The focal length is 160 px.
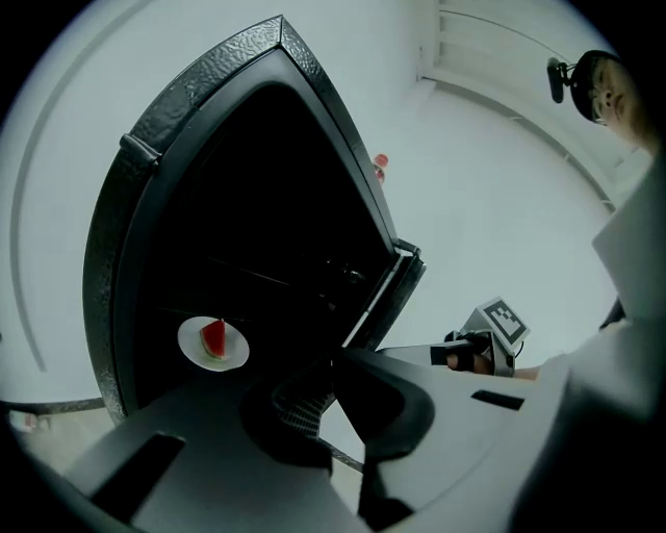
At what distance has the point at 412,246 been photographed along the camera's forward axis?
0.31m

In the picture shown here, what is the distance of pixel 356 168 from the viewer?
0.429ft

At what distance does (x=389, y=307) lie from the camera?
0.32 metres

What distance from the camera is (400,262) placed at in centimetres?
32.8

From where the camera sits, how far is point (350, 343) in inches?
13.04

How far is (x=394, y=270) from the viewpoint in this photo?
12.94 inches

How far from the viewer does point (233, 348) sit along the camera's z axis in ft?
0.94

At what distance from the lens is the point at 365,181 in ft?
0.49

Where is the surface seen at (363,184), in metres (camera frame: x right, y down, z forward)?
(0.031, -0.084, 0.149)

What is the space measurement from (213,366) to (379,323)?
340 millimetres

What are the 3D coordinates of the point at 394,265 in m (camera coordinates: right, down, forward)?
(0.135, -0.001, 0.330)

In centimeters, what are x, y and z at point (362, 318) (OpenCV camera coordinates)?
(6.3, 11.2, 32.7)

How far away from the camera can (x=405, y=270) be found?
0.32 meters
